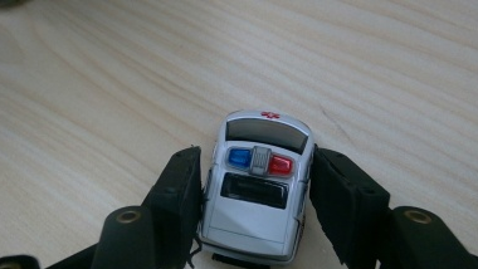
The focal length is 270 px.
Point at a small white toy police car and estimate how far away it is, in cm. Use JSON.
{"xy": [258, 174], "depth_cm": 8.3}
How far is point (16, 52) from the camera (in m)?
0.155
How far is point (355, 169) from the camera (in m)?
0.081
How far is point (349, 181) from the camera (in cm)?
7.4
